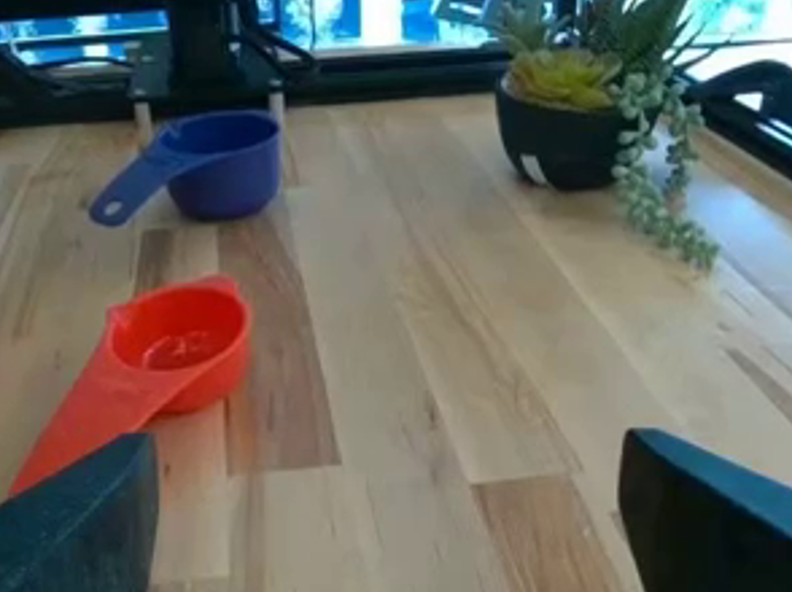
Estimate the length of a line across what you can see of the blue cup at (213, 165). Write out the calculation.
Actual span: about 9.2 cm
Opposite edges: (123, 170), (279, 163)
Apparent span = sqrt((279 - 123)^2 + (170 - 163)^2) = 156 px
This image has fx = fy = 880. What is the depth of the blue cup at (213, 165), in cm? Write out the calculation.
Depth = focal length * actual span / apparent span = 880 * 9.2 / 156 = 51.9 cm
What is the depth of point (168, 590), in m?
0.283
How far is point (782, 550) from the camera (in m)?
0.074
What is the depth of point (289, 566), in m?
0.290
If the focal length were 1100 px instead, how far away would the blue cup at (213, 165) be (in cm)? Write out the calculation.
Depth = focal length * actual span / apparent span = 1100 * 9.2 / 156 = 64.9 cm
